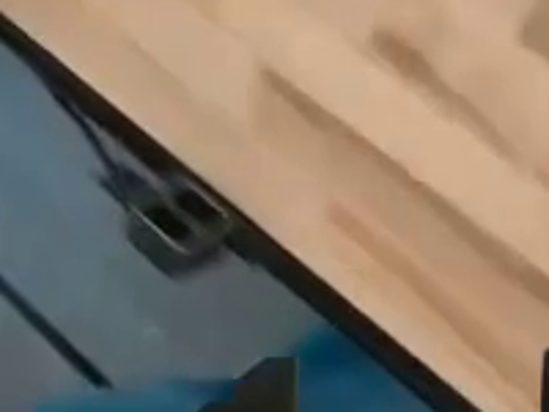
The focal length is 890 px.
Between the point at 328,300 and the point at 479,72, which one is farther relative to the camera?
the point at 328,300

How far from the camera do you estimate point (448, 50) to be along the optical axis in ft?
1.357

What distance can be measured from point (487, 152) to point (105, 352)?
197.9 centimetres

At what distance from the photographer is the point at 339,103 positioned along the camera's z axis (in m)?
0.465

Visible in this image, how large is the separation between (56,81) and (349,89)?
9.70 inches

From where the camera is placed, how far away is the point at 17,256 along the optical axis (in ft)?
7.896

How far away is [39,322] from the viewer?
8.069 feet

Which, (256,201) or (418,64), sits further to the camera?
(256,201)

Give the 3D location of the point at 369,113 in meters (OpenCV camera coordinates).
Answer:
(0.049, -0.047, 0.455)

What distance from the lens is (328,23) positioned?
453mm

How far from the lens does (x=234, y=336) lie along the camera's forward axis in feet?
6.300

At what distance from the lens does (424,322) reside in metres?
0.475

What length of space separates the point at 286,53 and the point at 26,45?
0.232 meters

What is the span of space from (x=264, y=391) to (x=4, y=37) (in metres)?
0.595

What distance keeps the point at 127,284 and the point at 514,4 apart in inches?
71.15

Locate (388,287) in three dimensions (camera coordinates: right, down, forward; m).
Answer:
(0.063, 0.045, 0.485)

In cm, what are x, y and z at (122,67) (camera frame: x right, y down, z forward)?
(-9.4, -8.6, 56.9)

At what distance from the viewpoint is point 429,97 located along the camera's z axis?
1.405 feet

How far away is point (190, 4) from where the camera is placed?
0.511m

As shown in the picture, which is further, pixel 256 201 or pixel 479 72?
pixel 256 201

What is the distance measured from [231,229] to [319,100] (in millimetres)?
101
